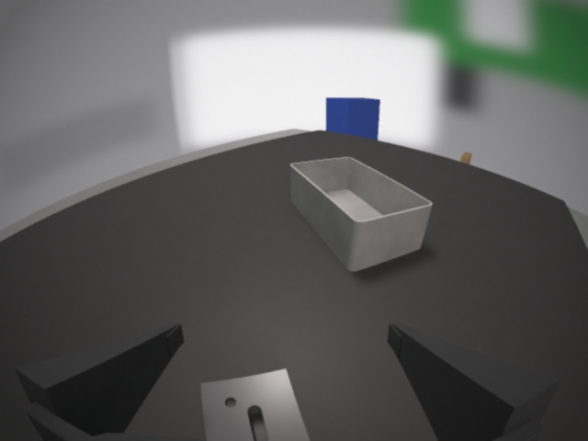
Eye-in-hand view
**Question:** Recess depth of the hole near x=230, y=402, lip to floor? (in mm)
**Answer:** 5

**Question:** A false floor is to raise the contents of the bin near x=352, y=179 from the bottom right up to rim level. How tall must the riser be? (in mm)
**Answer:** 66

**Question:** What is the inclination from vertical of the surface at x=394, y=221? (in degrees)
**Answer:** 0

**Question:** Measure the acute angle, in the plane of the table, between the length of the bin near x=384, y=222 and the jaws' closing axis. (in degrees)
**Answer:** 70

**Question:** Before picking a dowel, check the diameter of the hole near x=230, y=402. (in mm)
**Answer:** 8

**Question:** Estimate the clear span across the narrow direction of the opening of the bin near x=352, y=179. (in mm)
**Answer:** 119

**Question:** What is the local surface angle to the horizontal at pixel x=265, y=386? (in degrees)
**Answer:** 0

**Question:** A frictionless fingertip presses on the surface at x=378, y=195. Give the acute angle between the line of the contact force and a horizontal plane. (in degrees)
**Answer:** 0

